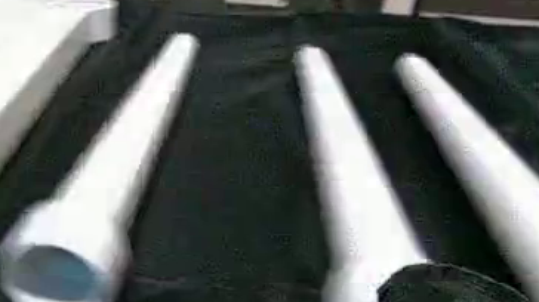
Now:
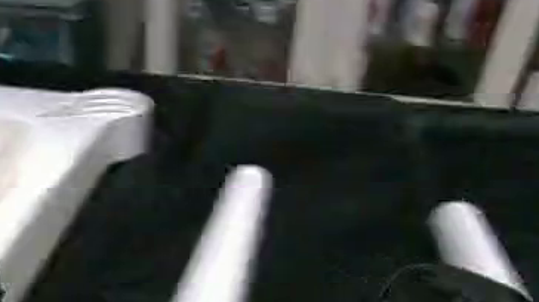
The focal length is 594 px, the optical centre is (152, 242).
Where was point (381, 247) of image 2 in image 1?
[264, 77]
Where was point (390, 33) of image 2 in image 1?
out of view
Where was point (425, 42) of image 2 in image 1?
out of view
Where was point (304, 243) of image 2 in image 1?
[217, 75]
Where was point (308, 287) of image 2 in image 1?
[218, 92]
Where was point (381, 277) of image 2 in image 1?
[262, 87]
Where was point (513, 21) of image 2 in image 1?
out of view
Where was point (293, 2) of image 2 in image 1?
out of view
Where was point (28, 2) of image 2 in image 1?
out of view
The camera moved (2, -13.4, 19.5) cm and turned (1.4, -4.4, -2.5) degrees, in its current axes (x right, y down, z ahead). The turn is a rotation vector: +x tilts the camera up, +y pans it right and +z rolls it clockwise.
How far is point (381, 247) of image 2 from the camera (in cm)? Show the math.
Match in image 1: (264, 77)
Lens distortion: small
With the camera's turn undone = (264, 77) rotated by (-1.4, 4.4, 2.5) degrees = (318, 96)
Parallax in y = 96 - 247 = -151 px
Pixels from centre = 96 - 242 = -146 px
Depth = (focal length * move down - pixels from centre * move ahead) / parallax = (594 * (-13.4) - (-146) * 19.5) / (-151) = (-7959.6 - (-2847)) / (-151) = -5112.6 / (-151) = 33.9 cm
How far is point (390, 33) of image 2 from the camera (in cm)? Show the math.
Match in image 1: out of view, so can't triangulate
Depth by eye ~ 113.2 cm
